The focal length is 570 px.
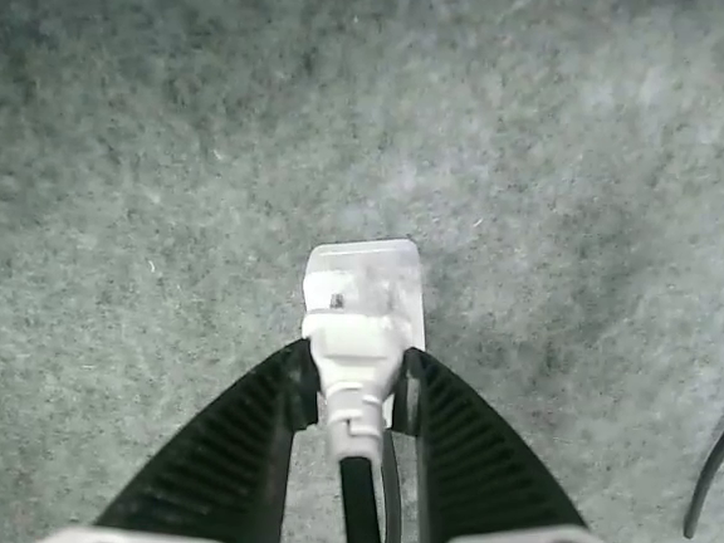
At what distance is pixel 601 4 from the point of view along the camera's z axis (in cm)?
13.0

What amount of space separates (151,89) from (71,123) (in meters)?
0.02

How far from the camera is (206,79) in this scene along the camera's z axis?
140 millimetres

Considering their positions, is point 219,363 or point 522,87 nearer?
point 522,87

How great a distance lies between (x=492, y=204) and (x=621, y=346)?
0.06 m

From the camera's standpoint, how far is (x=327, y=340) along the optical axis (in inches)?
4.89

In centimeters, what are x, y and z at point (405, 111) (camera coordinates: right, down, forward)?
(1.1, -4.0, 14.2)

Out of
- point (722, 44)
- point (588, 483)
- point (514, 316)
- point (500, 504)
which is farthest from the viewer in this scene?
point (588, 483)

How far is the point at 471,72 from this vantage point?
0.14 meters

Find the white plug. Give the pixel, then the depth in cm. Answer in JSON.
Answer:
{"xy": [350, 334], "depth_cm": 12.5}

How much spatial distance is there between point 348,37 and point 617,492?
173 mm

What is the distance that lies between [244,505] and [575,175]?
113mm

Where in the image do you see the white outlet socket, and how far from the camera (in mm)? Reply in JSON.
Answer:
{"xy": [362, 273], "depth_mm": 137}

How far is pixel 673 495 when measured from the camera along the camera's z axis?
19.5 centimetres

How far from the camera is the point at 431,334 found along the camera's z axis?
0.17m

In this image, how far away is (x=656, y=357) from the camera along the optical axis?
17.0 cm

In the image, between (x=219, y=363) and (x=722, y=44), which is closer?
(x=722, y=44)

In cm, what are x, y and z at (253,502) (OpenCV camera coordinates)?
(-1.7, 3.5, 8.7)

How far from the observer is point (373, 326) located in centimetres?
12.5
